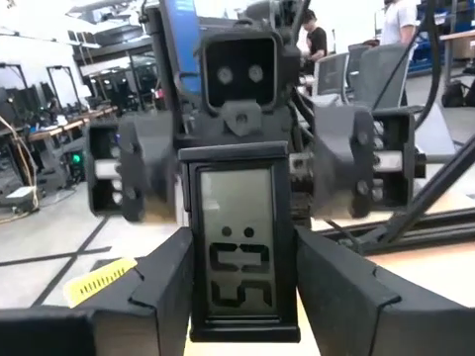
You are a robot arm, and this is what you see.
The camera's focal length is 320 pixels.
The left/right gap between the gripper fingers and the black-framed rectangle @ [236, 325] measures 3 millimeters to the left.
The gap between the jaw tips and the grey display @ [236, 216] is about 16 millimeters.
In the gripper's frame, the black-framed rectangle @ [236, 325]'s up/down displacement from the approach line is 17 millimeters down.
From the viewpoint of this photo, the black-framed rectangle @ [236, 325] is 94 millimeters away.
